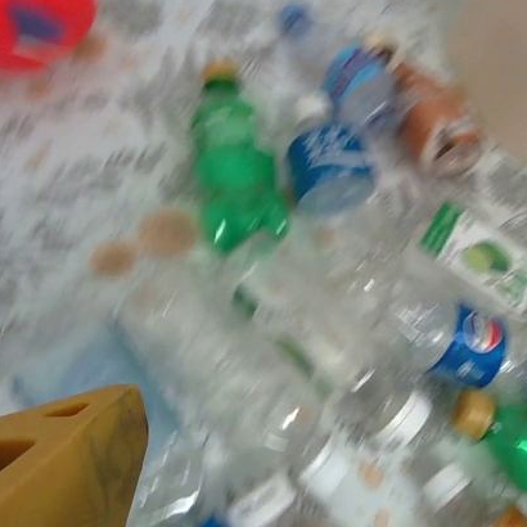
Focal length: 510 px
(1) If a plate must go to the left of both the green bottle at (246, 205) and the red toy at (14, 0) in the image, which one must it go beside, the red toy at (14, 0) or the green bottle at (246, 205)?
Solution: the red toy
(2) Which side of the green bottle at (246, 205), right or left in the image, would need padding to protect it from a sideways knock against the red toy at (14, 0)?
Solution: left
